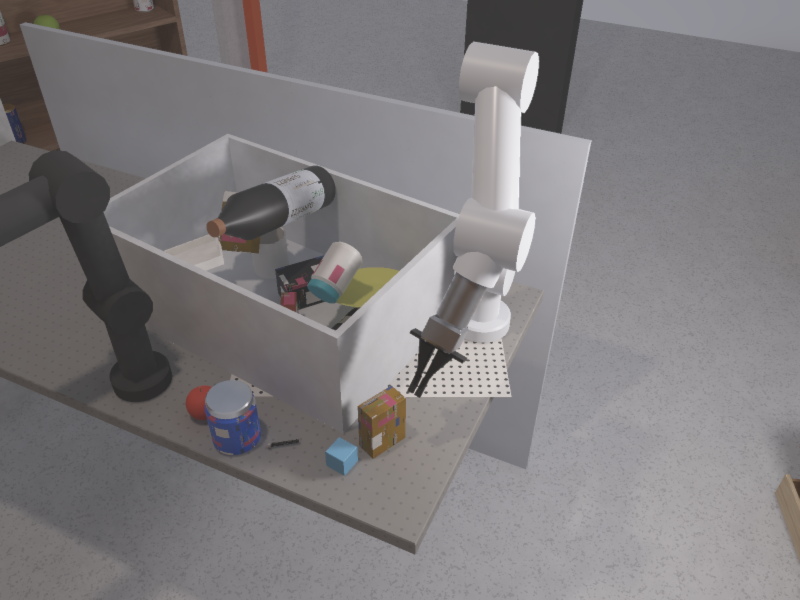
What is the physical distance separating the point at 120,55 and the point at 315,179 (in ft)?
2.694

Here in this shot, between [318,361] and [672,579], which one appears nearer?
[318,361]

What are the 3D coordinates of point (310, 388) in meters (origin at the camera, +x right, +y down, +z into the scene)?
(-0.150, 0.148, 1.206)

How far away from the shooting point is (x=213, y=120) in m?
1.868

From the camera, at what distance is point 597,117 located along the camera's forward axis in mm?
3967

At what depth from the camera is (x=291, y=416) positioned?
4.116 ft

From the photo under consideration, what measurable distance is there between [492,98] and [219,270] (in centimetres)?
77.8

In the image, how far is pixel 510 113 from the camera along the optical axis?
3.410 ft

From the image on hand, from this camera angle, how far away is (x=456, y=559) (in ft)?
6.297

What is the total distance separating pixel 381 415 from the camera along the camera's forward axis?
1.134m

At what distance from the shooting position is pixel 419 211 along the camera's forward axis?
138.5 centimetres

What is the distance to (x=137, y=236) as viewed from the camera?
4.790ft

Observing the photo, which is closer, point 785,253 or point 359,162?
point 359,162

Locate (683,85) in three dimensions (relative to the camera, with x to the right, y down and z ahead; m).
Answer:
(1.692, -1.280, 4.308)

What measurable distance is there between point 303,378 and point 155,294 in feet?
1.135

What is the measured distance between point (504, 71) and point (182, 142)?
119.7 centimetres

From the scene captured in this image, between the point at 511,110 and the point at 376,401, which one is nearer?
the point at 511,110

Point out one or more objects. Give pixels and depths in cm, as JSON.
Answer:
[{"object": "jar", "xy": [232, 417], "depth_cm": 113.0}, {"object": "block", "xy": [341, 456], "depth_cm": 114.4}]
